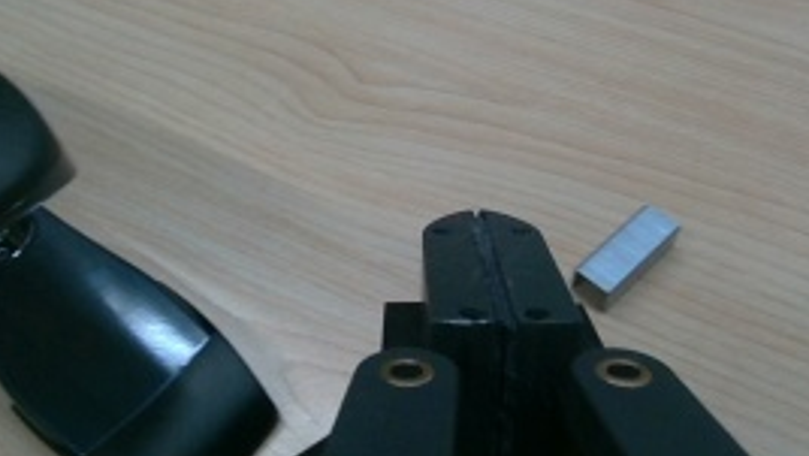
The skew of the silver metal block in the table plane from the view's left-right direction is 42 deg.
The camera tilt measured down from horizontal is 50 deg.
